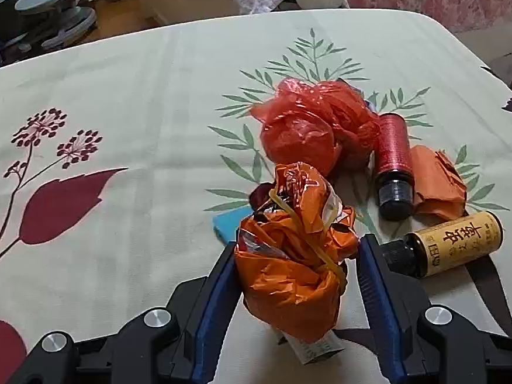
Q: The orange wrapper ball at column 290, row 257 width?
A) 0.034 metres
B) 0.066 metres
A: A
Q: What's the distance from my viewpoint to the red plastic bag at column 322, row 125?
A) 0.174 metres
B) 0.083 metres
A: A
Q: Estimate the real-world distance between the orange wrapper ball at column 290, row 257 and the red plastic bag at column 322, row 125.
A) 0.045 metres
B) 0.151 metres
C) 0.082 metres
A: C
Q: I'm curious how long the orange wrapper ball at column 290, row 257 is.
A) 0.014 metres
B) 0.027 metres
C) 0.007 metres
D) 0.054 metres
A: D
